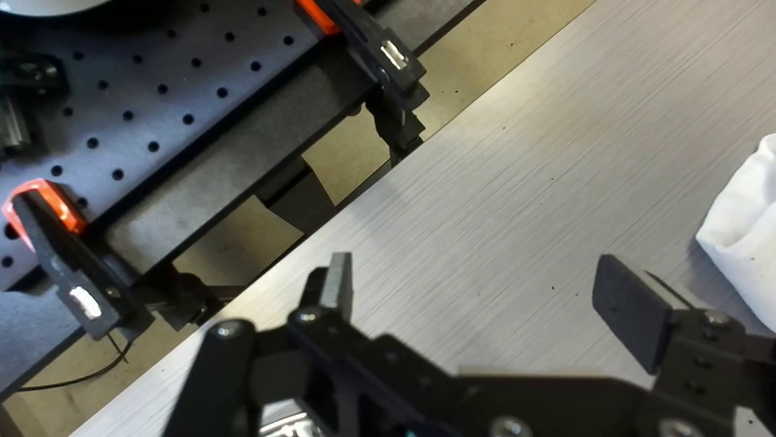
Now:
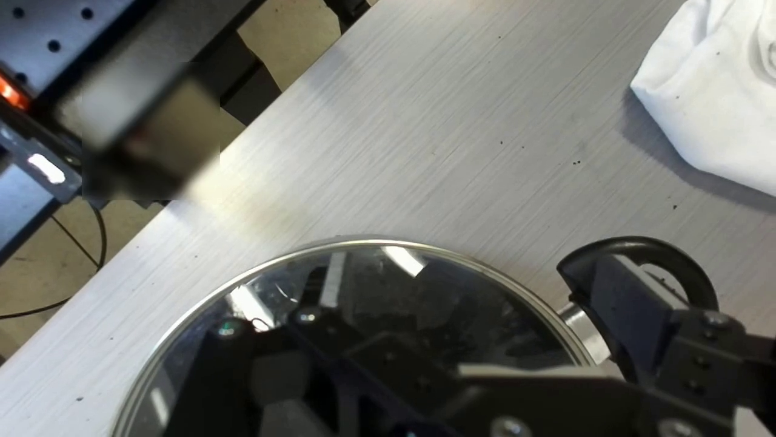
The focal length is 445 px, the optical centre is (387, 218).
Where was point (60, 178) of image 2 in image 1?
[97, 313]
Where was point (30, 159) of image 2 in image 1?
[72, 291]
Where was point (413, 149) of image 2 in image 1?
[458, 287]
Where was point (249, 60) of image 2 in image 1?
[300, 168]
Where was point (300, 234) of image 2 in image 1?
hidden
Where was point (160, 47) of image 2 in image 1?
[217, 178]
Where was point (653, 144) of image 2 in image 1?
[724, 302]
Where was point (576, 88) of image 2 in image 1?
[635, 236]
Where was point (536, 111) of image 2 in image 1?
[591, 256]
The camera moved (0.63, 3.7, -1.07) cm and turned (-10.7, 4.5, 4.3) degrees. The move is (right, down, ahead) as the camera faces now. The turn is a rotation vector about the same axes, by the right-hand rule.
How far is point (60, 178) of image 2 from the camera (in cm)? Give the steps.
In image 1: (97, 313)
Lens distortion: small
With the camera's turn undone = (97, 313) rotated by (10.7, -4.5, -4.3) degrees = (59, 255)
Shift in y = 255 - 178 = 77 px
Pixels from centre = 255 - 218 = 37 px
Depth = (focal length × move down - pixels from centre × move ahead) / shift = (445 × 3.7 - 37 × (-1.07)) / 77 = (1646.5 - (-39.59)) / 77 = 1686.09 / 77 = 21.9 cm
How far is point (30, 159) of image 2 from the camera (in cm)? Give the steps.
In image 1: (72, 291)
Lens distortion: small
With the camera's turn undone = (72, 291) rotated by (10.7, -4.5, -4.3) degrees = (27, 235)
Shift in y = 235 - 159 = 76 px
Pixels from centre = 235 - 218 = 17 px
Depth = (focal length × move down - pixels from centre × move ahead) / shift = (445 × 3.7 - 17 × (-1.07)) / 76 = (1646.5 - (-18.19)) / 76 = 1664.69 / 76 = 21.9 cm
